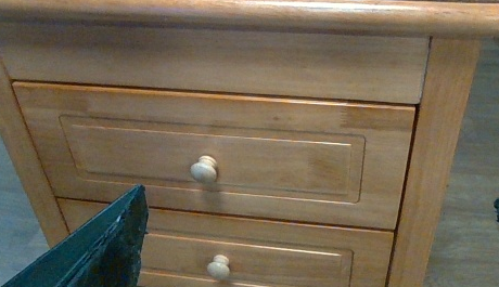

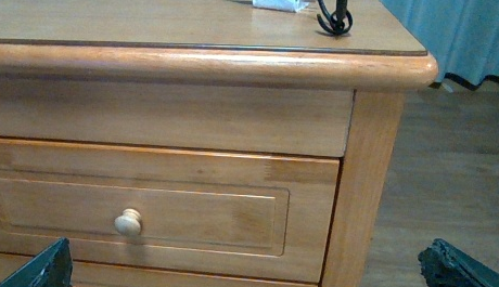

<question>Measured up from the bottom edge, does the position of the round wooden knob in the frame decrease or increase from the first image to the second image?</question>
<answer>decrease</answer>
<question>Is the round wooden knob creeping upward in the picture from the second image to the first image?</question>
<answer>yes</answer>
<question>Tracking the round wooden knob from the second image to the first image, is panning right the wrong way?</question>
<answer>no</answer>
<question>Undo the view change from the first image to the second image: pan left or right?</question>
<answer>left</answer>
